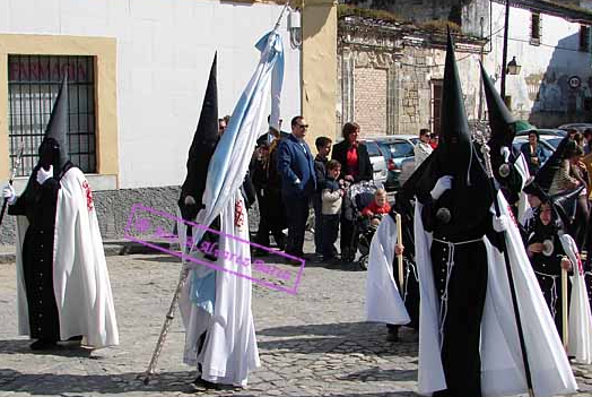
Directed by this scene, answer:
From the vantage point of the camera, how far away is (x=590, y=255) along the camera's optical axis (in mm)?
7613

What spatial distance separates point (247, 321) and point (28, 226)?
7.59 feet

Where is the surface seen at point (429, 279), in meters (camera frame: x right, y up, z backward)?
(0.89, -0.54, -6.10)

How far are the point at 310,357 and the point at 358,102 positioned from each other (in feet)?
68.7

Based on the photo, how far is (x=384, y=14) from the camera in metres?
31.0

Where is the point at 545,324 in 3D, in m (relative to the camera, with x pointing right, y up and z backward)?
(1.61, -0.81, -5.93)

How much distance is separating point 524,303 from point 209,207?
86.1 inches

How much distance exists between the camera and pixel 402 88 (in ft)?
96.9

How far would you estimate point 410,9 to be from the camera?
3944 cm

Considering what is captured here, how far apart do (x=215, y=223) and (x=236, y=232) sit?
176mm

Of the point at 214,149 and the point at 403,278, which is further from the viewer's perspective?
the point at 403,278

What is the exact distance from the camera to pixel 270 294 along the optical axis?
33.6 feet

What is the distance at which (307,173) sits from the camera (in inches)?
487

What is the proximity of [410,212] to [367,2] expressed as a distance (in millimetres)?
35038

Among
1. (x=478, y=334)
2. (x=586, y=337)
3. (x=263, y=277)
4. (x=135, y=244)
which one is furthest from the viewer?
(x=135, y=244)

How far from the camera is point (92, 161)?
13840mm

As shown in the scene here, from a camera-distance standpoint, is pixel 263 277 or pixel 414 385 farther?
pixel 263 277

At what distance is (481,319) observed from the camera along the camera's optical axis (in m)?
6.03

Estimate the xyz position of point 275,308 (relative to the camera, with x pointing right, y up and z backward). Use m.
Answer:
(-0.22, -1.15, -9.50)

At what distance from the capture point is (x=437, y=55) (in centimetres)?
3116

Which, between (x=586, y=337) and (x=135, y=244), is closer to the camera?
(x=586, y=337)

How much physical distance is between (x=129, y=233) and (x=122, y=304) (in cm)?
452

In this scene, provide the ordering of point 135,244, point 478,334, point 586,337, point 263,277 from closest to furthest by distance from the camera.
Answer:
point 478,334 < point 586,337 < point 263,277 < point 135,244
